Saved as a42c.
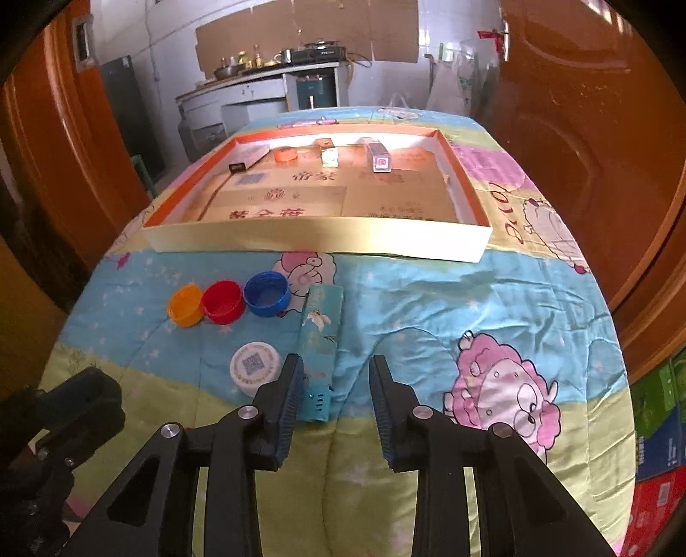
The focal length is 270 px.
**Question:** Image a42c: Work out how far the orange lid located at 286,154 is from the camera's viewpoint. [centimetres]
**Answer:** 30.5 cm.

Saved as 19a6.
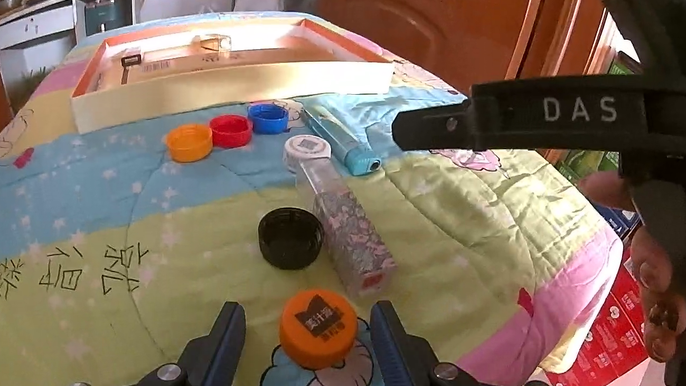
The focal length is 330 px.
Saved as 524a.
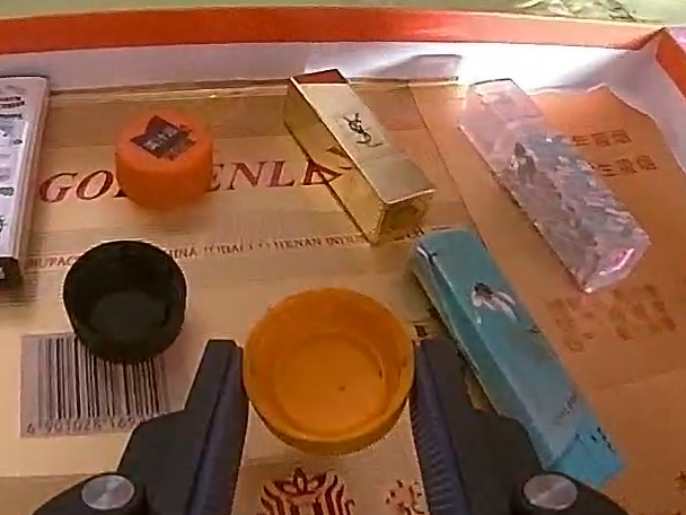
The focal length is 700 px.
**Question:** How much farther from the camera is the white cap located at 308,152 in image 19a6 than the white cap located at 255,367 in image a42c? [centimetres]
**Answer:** 6.1 cm.

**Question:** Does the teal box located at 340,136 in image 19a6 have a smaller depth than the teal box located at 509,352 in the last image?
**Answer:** No.

